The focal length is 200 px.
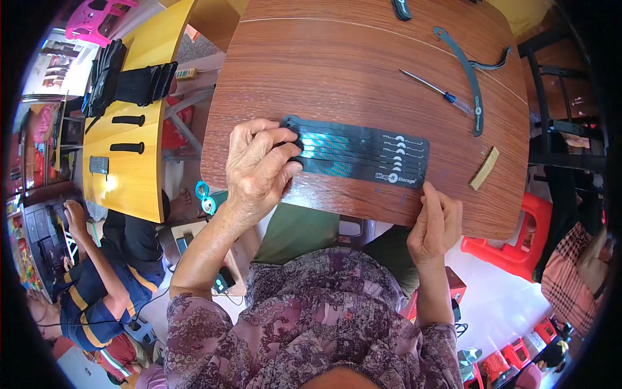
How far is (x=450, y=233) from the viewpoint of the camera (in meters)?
0.203

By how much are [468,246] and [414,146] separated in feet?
2.760

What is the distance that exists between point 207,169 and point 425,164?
0.315 metres

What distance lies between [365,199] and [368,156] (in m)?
0.057

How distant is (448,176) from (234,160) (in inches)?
11.12

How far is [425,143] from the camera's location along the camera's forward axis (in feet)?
0.769

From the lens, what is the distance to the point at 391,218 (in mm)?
260

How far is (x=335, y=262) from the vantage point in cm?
33.6

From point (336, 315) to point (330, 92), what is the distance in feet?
0.971

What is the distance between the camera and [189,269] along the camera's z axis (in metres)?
0.244

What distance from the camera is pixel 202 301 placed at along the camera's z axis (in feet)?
0.738

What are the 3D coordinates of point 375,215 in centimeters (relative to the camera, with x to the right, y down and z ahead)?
(8.2, 3.1, 26.4)

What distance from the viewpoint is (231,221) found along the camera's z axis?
22.4 centimetres

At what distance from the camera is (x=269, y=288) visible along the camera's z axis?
1.076 ft

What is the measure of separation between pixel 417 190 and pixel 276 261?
11.00 inches

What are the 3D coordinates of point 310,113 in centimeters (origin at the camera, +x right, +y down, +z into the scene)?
(-0.6, -10.4, 25.1)

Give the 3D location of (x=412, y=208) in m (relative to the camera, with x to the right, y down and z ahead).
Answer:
(0.135, 0.023, 0.252)

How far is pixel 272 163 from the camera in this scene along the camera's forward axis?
0.648 feet
